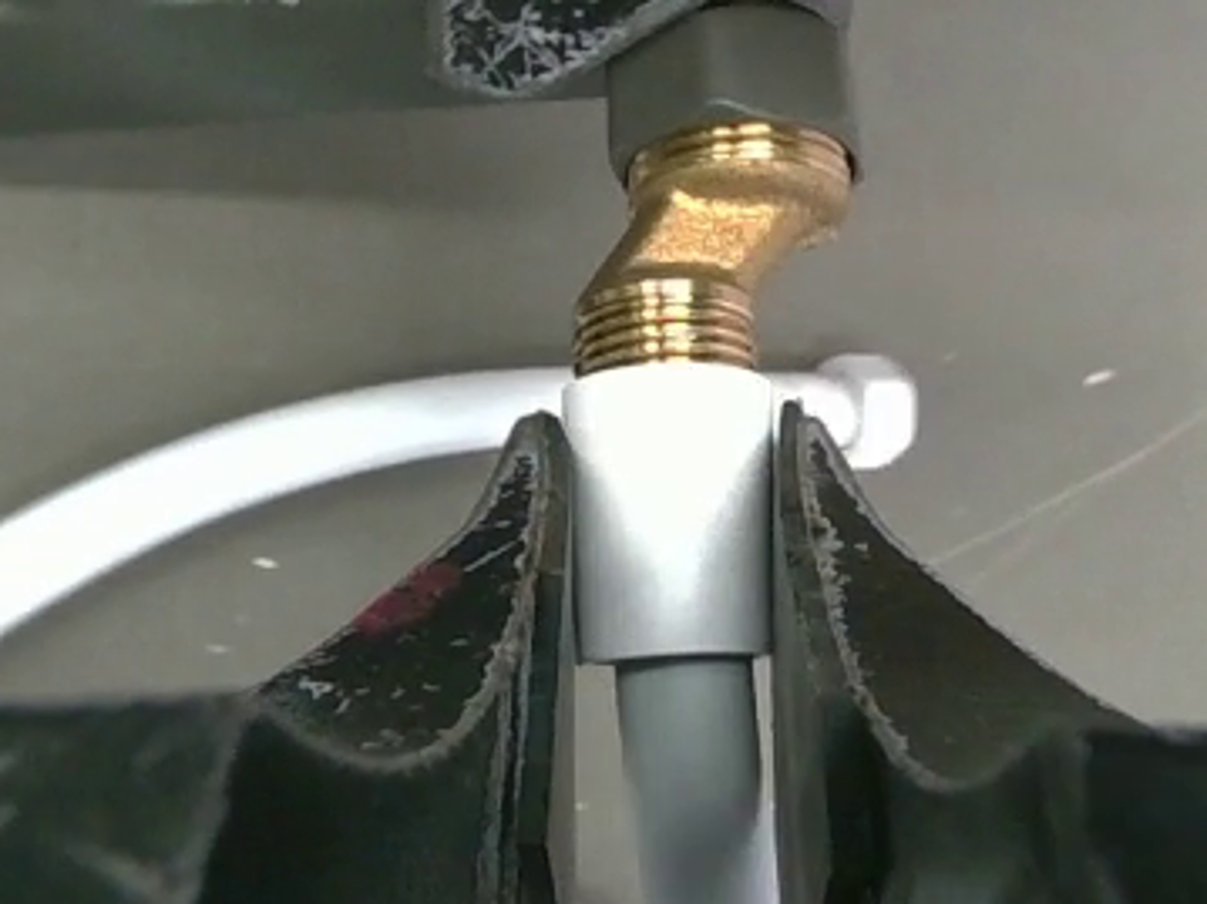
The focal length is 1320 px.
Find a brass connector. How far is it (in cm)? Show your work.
Location: (734, 196)
Endpoints: (675, 361), (763, 122)
Apparent size = sqrt((763 - 675)^2 + (361 - 122)^2) = 255 px
Physical size: about 2.8 cm
Depth = focal length * physical size / apparent size = 1320 * 2.8 / 255 = 14.5 cm
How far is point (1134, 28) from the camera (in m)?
0.359
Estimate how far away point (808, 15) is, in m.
0.148
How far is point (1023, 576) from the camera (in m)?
0.323
